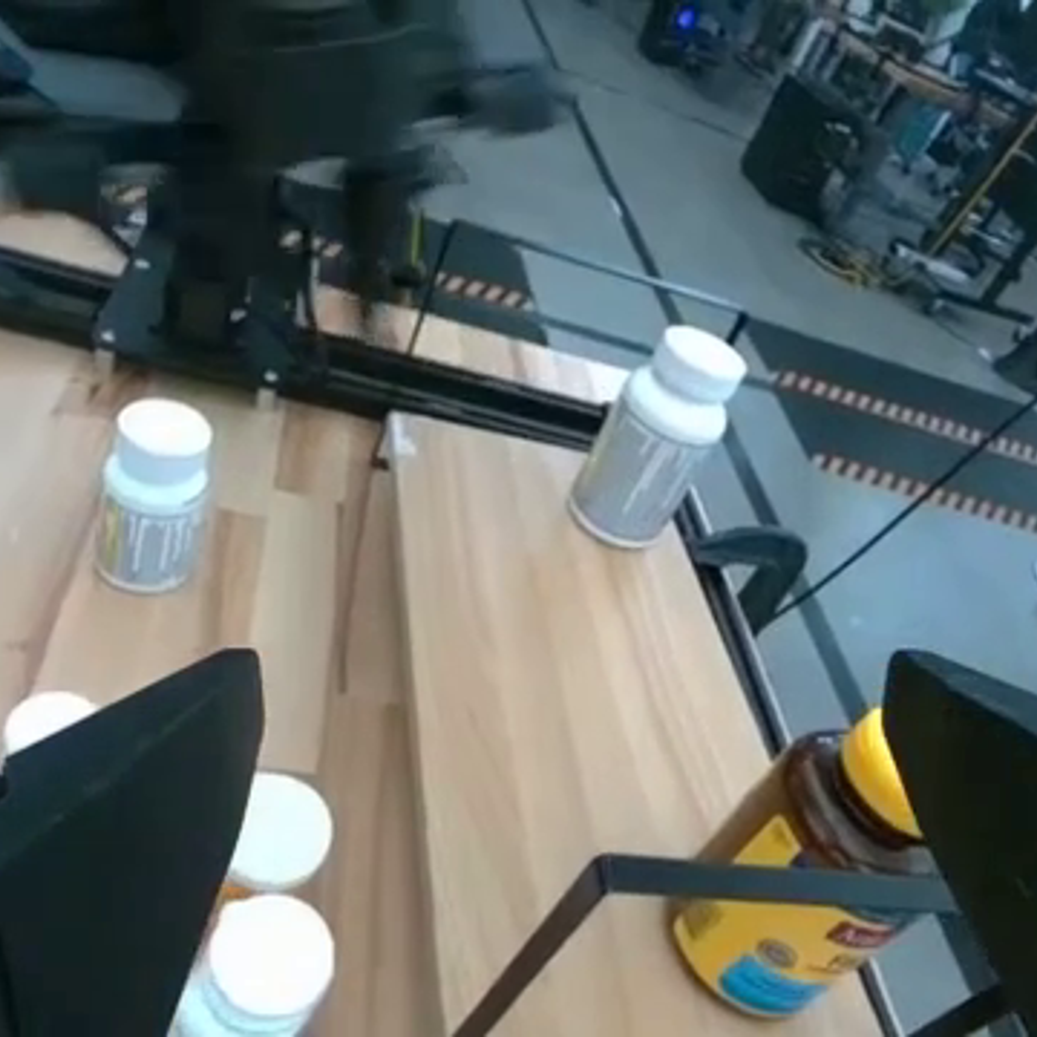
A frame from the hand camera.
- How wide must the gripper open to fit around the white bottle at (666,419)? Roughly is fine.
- Best guess: 61 mm.
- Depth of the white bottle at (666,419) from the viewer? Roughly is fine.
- It's about 541 mm away.
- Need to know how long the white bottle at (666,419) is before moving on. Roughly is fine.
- 141 mm.
